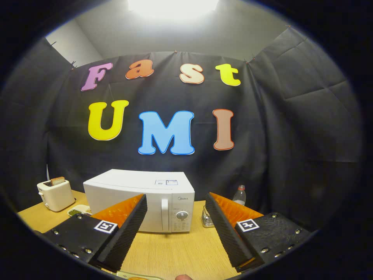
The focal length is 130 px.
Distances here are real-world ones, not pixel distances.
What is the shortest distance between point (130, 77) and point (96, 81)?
312 mm

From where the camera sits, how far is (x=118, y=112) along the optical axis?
2.426 ft

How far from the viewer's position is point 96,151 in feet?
2.23

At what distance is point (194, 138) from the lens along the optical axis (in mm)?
783

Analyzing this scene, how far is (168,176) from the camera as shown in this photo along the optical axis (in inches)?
20.68

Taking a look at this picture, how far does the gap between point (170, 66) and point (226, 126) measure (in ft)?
2.15

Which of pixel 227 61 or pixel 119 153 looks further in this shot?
pixel 227 61

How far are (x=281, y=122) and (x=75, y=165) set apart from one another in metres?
1.41

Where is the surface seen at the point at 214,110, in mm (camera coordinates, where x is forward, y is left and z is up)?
(805, -189, 218)

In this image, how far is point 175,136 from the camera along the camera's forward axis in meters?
0.77

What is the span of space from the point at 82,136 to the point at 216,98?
98.0 centimetres

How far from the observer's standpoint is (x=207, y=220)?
1.394ft

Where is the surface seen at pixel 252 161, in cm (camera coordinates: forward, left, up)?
(74.0, -43.7, -15.5)

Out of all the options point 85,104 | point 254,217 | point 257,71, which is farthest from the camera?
point 257,71

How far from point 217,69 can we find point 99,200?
3.870ft

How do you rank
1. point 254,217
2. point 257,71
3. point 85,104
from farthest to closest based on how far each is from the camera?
point 257,71, point 85,104, point 254,217

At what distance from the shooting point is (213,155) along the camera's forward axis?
783 mm

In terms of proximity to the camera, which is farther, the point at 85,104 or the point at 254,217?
the point at 85,104

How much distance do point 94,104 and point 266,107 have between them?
1210 mm

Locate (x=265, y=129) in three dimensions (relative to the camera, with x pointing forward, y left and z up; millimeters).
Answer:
(748, -538, 85)

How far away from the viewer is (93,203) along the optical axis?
30.7cm

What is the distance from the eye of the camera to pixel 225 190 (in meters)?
0.76

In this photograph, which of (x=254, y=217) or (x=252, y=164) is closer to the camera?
(x=254, y=217)
